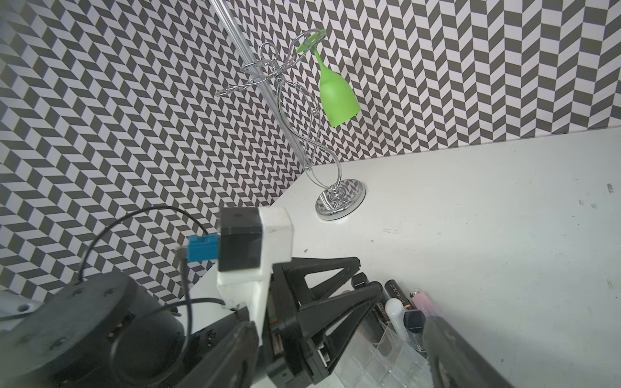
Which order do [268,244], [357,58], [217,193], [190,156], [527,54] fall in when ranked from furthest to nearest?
[217,193] → [190,156] → [357,58] → [527,54] → [268,244]

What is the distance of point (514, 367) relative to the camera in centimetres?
21.8

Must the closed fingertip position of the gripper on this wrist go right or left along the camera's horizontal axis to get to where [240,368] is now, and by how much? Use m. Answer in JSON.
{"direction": "left", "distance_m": 0.033}

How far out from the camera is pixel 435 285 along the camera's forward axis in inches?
12.32

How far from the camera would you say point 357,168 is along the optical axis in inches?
27.78

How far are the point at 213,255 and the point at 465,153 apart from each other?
565mm

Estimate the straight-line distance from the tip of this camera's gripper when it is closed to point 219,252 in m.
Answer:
0.079

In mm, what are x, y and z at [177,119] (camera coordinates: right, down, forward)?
(-425, -221, 608)

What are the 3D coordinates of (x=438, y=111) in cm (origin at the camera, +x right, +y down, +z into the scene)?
(26.6, -20.8, 52.2)

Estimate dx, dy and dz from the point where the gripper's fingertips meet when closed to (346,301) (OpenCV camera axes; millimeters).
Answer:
(16, 31, 98)

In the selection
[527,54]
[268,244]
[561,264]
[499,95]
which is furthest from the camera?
[499,95]

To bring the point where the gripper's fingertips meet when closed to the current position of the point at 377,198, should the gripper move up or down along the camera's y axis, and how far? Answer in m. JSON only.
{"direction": "up", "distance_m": 0.062}

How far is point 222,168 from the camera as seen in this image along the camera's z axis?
0.711 metres

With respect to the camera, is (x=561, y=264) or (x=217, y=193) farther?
(x=217, y=193)

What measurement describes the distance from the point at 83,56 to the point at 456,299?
83.8 cm

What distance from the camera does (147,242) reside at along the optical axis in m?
0.578

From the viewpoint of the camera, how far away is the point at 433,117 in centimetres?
53.7

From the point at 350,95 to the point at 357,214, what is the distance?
25.8cm

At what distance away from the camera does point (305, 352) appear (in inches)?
6.77

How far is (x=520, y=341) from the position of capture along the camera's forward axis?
0.757 feet

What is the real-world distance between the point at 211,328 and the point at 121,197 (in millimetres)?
557

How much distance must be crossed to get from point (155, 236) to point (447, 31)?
829 millimetres

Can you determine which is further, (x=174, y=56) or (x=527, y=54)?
(x=174, y=56)

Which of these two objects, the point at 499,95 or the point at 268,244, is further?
the point at 499,95

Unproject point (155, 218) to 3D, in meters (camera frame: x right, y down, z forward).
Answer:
(-0.471, 0.039, 0.589)

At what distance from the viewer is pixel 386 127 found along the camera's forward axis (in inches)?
24.33

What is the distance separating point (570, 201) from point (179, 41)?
91.6cm
